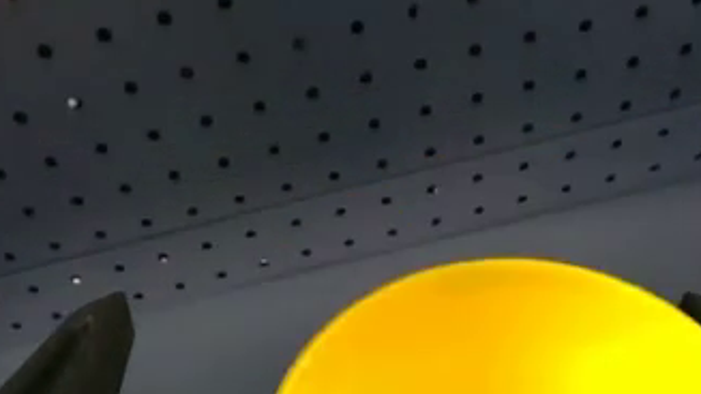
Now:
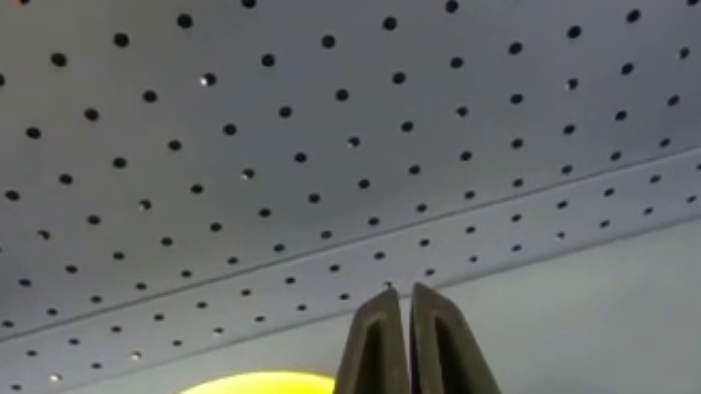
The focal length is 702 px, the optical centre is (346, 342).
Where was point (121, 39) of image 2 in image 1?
out of view
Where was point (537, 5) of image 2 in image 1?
out of view
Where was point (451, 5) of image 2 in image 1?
out of view
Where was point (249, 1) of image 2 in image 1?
out of view
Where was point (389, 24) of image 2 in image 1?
out of view
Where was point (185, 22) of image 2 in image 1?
out of view
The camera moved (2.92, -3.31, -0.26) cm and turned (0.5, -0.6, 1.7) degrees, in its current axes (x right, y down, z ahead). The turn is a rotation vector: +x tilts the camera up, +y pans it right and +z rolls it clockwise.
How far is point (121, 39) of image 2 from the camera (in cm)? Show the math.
Match in image 1: out of view, so can't triangulate
Depth ~ 28.6 cm
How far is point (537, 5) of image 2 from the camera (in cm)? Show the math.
Match in image 1: out of view, so can't triangulate
Depth ~ 30.2 cm
